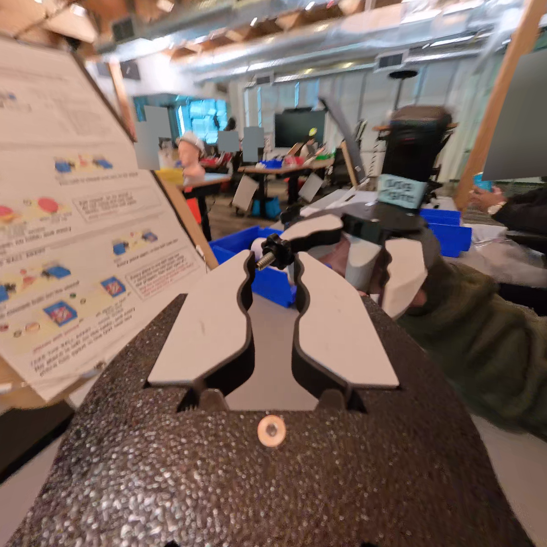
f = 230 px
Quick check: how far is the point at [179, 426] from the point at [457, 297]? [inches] 12 inches.
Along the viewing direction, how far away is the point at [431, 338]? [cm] 28 centimeters.
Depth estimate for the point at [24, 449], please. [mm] 298 millimeters.
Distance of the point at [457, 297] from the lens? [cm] 26 centimeters.
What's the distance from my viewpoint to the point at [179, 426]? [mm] 49 millimeters.
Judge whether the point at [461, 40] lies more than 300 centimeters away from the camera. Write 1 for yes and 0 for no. 1
